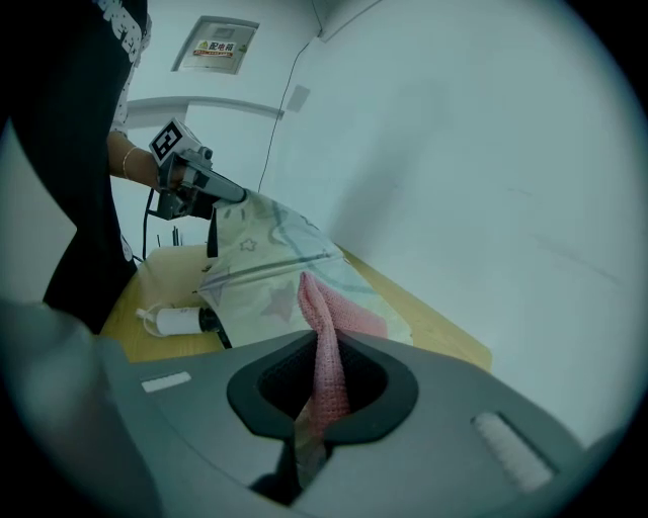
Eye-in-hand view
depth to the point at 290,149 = 96.9 cm
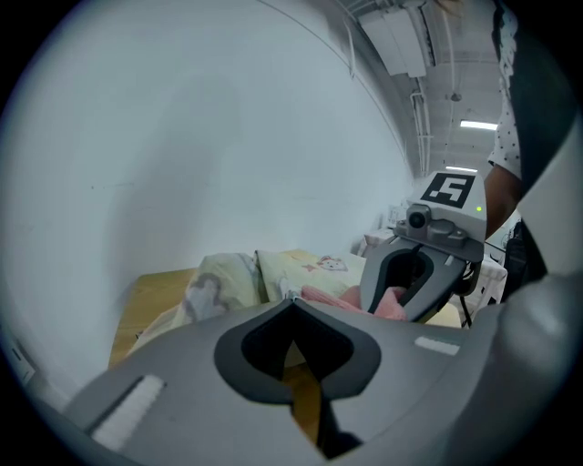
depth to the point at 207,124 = 30.2 cm
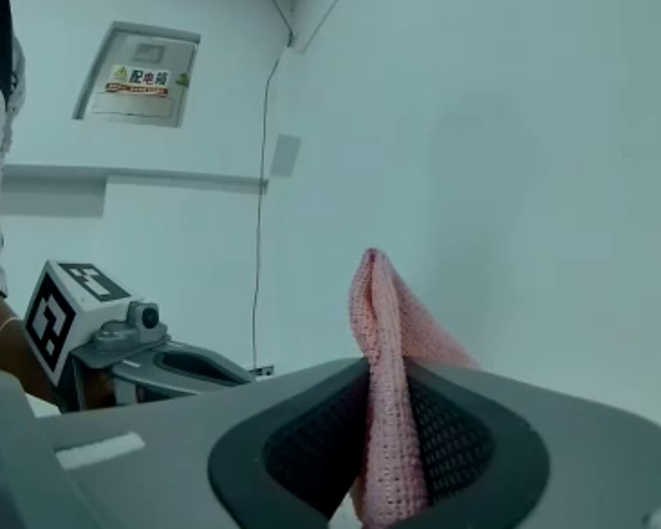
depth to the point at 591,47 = 19.7 cm
